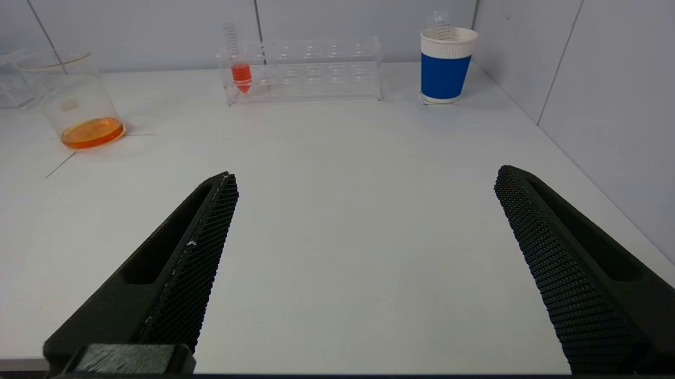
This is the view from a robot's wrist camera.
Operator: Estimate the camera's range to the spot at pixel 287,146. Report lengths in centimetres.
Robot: 42.3 cm
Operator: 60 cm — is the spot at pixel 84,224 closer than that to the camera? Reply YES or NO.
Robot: YES
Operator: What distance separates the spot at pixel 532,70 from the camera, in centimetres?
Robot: 45.5 cm
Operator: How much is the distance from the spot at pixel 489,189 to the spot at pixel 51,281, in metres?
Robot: 0.394 m
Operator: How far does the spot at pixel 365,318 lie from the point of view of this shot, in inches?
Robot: 9.4 in
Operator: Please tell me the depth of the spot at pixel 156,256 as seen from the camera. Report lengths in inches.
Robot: 3.5 in
